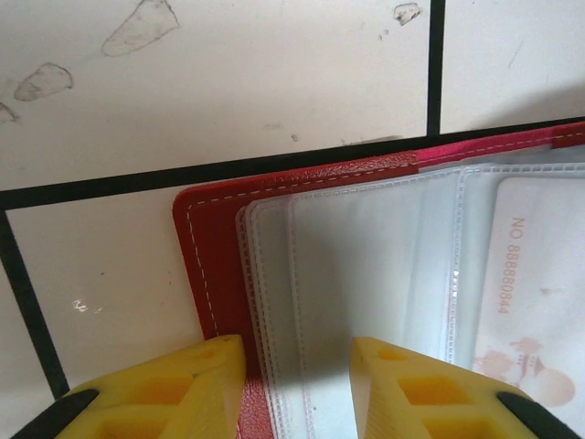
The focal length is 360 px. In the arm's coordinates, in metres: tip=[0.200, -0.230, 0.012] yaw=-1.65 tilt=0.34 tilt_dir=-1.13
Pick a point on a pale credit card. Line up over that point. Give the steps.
Pale credit card: at (539, 293)
Where the gripper would land: (294, 349)
Error right in the image ≈ 0.071 m
Error up in the image ≈ 0.010 m
Image right, in the arm's axes = (cos(yaw), sin(yaw)) = (cos(-1.65), sin(-1.65)) = (-0.079, -0.997)
Image up, in the arm's axes = (-sin(yaw), cos(yaw)) = (0.997, -0.079)
Move = error right × image right + error up × image up = 0.071 × (-0.079, -0.997) + 0.010 × (0.997, -0.079) = (0.004, -0.072) m
Target = tip + move = (0.200, -0.230) + (0.004, -0.072) = (0.204, -0.302) m
Distance to move = √(0.004² + (-0.072)²) = 0.072 m
Lined up before moving (within 0.02 m)? 0.072 ≥ 0.02, so no
